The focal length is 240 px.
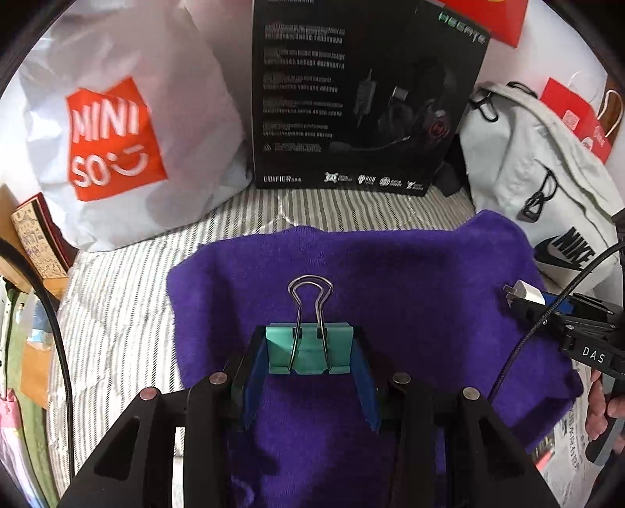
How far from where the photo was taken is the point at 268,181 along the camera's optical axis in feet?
0.789

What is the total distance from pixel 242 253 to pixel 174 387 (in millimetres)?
111

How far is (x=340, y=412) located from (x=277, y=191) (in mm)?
220

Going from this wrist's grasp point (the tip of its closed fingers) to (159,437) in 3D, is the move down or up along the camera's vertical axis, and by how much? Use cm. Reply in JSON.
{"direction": "down", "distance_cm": 1.6}

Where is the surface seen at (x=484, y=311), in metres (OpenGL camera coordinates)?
(0.168, -0.038, -0.183)

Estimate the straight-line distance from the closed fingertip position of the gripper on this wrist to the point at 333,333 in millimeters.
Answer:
25

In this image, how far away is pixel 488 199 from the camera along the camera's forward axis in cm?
23.0

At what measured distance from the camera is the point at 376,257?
0.184 m

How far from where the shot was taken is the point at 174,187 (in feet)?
0.510

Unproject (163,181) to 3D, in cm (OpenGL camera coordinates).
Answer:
(-10.4, 6.4, -14.1)

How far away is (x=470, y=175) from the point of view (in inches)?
9.98

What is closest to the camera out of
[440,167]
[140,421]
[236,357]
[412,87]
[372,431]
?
[140,421]

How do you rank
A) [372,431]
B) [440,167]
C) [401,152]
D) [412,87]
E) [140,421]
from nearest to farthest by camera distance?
1. [140,421]
2. [372,431]
3. [412,87]
4. [401,152]
5. [440,167]

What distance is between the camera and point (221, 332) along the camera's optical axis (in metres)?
0.139

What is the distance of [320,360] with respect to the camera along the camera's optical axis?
110 millimetres

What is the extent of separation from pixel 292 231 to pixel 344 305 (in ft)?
0.219

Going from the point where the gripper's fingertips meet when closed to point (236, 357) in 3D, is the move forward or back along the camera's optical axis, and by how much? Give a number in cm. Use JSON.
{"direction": "back", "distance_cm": 3.9}

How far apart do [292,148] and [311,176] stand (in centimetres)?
4.0

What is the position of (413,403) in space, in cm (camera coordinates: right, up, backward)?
(3.3, -4.2, -6.3)

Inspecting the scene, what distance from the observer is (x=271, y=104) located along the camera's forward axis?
167 mm

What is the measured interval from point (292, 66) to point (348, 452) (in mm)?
281

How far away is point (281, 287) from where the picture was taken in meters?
0.173

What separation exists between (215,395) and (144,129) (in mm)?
139

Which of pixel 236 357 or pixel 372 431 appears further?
pixel 372 431

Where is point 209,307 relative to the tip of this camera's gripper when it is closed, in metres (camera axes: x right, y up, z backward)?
(-0.061, 0.013, -0.008)

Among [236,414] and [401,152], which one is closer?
[236,414]

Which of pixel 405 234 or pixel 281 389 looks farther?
pixel 405 234
